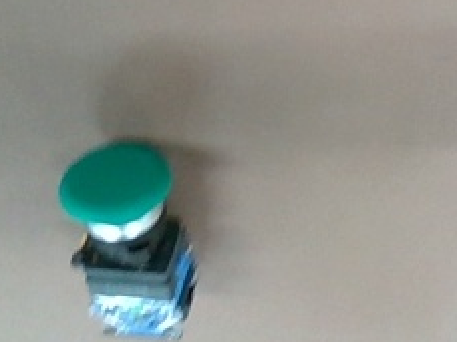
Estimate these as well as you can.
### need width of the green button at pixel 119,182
0.04 meters

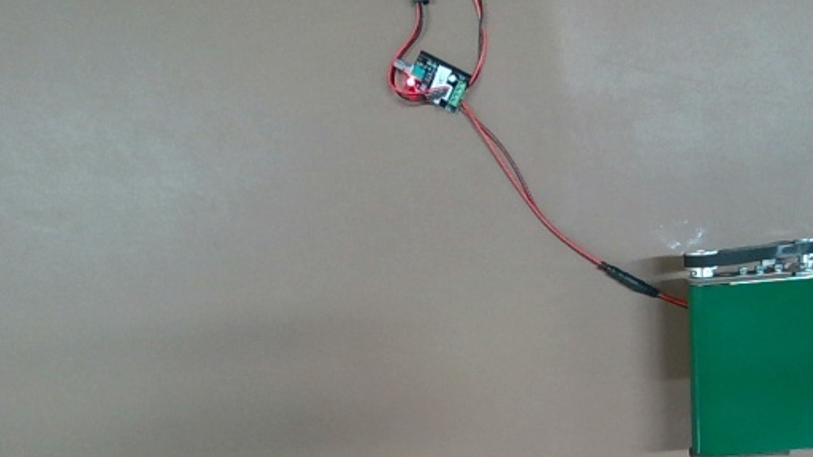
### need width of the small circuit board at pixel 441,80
0.03 meters

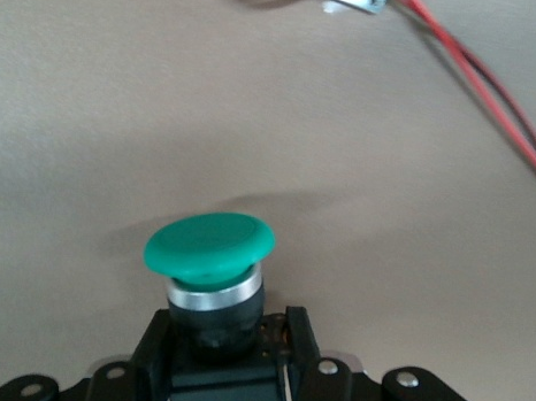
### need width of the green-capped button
0.04 meters

